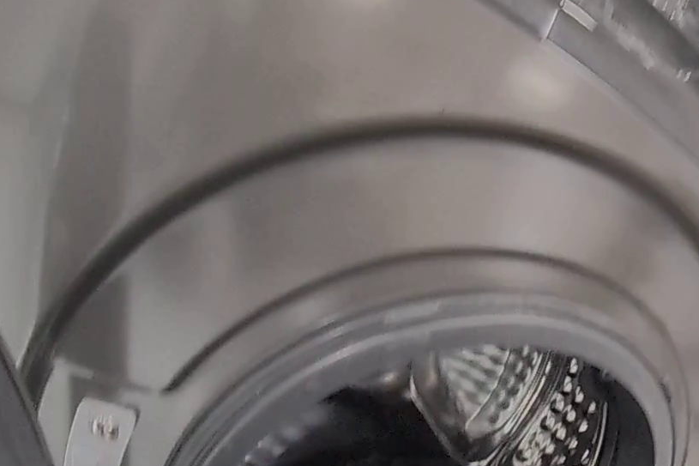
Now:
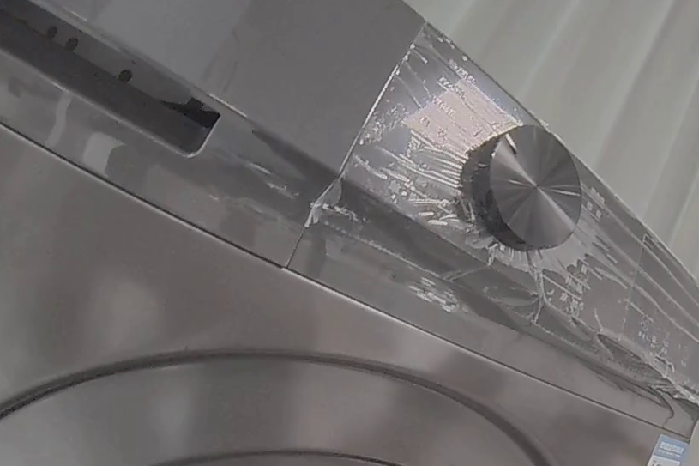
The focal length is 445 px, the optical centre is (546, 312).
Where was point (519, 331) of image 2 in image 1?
out of view
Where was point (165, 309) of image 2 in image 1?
[412, 70]
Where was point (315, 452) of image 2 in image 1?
[538, 257]
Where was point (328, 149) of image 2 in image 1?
out of view
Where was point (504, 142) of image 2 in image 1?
out of view
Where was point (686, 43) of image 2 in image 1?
out of view
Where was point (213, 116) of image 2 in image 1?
out of view
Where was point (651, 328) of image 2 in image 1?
out of view
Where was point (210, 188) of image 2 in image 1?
out of view
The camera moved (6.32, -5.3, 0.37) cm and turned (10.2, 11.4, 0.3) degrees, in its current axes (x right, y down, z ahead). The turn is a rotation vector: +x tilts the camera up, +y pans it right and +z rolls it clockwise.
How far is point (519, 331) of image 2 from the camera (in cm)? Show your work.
Match in image 1: out of view, so can't triangulate
Estimated depth ≈ 22.5 cm
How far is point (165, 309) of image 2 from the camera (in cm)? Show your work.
Match in image 1: (412, 70)
Lens distortion: too large to triangulate
Estimated depth ≈ 12.5 cm
